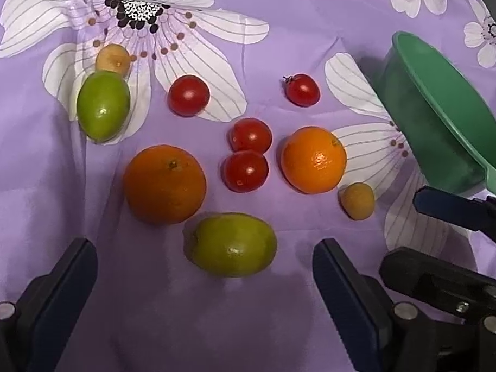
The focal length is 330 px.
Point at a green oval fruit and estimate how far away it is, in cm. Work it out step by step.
Location: (231, 243)
Endpoints: (185, 244), (277, 244)
Size in the image = 277 - 185 = 92 px
Real size ≈ 4.7 cm
Distance = focal length × real size / size in the image = 330 × 4.7 / 92 = 16.9 cm
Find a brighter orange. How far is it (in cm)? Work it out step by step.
Location: (312, 159)
Endpoints: (290, 135), (336, 186)
Size in the image = √((336 - 290)² + (186 - 135)²) = 69 px
Real size ≈ 4.6 cm
Distance = focal length × real size / size in the image = 330 × 4.6 / 69 = 22.0 cm
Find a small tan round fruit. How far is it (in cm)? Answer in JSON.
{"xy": [358, 199], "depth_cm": 22.3}
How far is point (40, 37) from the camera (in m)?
0.196
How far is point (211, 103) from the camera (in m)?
0.252
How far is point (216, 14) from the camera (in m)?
0.271
